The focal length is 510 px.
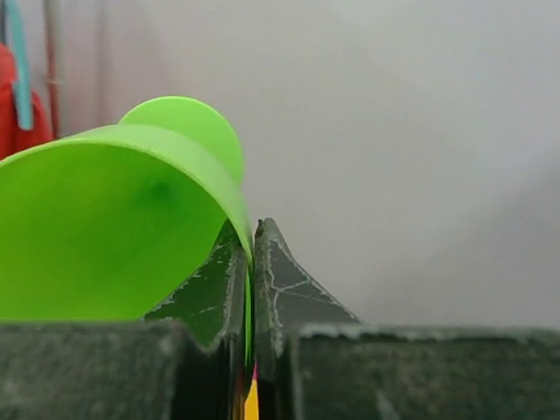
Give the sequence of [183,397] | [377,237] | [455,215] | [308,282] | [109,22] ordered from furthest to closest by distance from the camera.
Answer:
[109,22]
[377,237]
[455,215]
[308,282]
[183,397]

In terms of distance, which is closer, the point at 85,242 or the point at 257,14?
the point at 85,242

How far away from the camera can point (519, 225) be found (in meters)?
0.582

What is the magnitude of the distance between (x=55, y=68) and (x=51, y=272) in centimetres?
63.9

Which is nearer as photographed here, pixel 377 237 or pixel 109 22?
pixel 377 237

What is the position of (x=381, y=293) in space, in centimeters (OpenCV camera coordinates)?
(13.1, 10.7, 67.5)

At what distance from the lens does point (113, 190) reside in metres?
0.171

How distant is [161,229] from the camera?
185 millimetres

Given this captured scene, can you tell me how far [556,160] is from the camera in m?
0.544

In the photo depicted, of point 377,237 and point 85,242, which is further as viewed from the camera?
point 377,237

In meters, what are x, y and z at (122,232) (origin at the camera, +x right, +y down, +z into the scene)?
(-0.055, 0.008, 0.177)

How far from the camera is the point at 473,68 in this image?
0.544 m

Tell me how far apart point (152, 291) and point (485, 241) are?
1.674ft

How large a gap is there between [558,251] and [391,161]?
20.5 cm

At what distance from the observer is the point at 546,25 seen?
507mm

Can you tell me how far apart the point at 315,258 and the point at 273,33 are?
29.1cm

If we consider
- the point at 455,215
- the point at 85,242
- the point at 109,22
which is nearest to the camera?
the point at 85,242

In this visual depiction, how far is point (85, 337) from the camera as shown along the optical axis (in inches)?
1.34

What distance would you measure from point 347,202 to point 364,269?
3.68 inches

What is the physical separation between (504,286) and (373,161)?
211 millimetres

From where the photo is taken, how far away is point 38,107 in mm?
539

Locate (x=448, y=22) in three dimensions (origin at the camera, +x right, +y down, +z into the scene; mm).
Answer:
(182, -202, 539)

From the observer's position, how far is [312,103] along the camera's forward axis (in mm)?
629
